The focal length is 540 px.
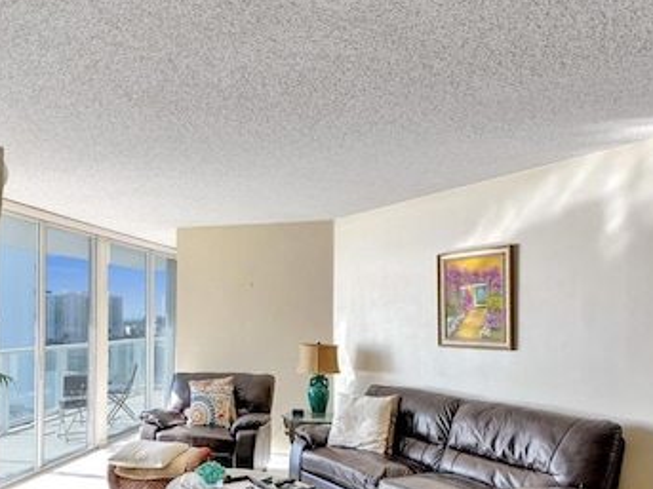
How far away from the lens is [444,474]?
12.0 feet

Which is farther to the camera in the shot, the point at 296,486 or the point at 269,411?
the point at 269,411

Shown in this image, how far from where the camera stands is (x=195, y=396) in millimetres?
4912

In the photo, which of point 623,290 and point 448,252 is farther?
point 448,252

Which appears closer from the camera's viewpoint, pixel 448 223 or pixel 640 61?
pixel 640 61

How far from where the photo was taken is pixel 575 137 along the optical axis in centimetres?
337

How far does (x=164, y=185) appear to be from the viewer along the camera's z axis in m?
4.17

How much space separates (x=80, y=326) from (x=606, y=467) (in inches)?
189

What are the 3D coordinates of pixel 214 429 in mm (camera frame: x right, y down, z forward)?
(-1031, 1680, 4660)

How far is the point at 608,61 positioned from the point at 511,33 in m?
0.52

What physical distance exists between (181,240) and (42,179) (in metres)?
2.41

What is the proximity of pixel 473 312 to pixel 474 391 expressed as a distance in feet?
1.96

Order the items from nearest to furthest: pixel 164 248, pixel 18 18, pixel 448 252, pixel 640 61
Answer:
pixel 18 18, pixel 640 61, pixel 448 252, pixel 164 248

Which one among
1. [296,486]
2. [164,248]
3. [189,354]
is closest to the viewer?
[296,486]

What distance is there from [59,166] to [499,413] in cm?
341

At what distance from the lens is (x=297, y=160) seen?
3.62 metres

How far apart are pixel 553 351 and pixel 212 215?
11.0 feet

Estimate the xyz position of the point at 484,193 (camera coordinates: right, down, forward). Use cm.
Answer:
(117, -37, 441)

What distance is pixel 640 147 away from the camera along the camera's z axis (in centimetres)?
348

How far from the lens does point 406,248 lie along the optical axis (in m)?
4.99

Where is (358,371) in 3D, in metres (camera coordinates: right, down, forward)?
(0.29, 1.26, 5.24)

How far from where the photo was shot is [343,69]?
2.31m

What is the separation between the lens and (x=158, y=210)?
511 centimetres
